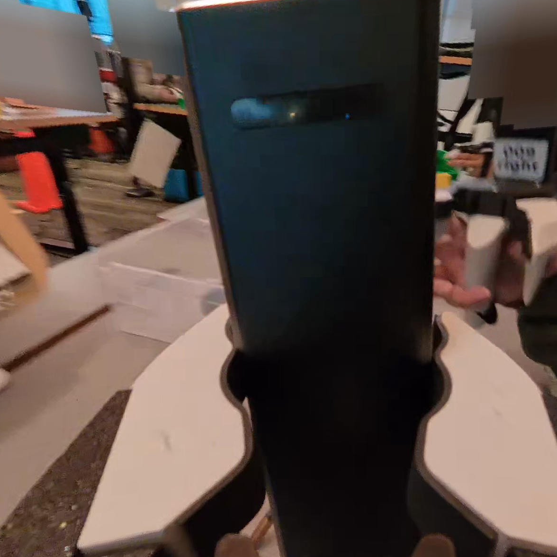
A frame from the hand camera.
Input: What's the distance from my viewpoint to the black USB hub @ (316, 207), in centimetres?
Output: 8.5
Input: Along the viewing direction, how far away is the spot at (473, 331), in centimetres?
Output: 10.2
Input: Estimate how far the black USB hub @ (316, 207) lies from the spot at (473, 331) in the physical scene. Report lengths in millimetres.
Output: 59
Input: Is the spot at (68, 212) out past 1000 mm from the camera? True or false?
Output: true
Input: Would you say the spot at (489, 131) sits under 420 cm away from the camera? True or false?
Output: true
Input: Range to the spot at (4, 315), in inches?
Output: 15.5
